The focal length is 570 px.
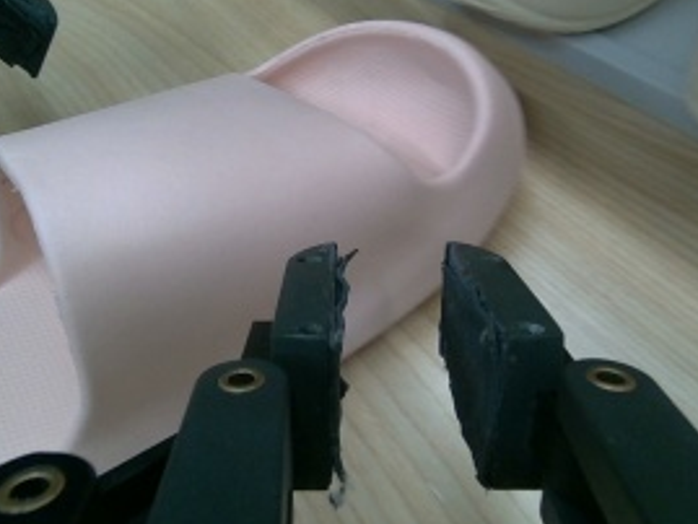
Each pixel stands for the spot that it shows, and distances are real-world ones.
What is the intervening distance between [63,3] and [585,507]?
37.0 cm

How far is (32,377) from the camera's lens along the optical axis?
0.162 metres

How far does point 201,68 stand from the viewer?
0.258 m

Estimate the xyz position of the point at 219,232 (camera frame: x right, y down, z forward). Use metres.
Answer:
(-0.028, -0.006, 0.121)

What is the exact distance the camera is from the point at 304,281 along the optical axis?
8.6cm

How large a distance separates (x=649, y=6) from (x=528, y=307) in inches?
6.45

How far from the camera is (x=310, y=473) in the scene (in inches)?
3.02

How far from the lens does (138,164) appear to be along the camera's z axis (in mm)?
125

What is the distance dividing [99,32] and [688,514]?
1.084 feet

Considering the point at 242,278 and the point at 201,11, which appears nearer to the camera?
the point at 242,278

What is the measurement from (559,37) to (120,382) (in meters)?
0.176

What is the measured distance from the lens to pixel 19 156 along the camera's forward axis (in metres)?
0.126

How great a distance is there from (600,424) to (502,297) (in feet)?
0.079

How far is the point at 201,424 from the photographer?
62 millimetres

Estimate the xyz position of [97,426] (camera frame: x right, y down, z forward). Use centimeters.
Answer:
(-5.5, 3.6, 12.2)

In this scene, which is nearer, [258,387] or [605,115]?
[258,387]

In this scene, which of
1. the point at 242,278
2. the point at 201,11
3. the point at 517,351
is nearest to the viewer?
the point at 517,351

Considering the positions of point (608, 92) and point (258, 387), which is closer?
point (258, 387)

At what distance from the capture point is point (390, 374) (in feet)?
0.529

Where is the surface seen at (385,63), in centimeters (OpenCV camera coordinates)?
(1.1, -6.2, 17.7)

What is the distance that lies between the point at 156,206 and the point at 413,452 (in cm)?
9.0

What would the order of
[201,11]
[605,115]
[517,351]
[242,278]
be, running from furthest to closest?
1. [201,11]
2. [605,115]
3. [242,278]
4. [517,351]

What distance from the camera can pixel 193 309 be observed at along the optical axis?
0.399ft
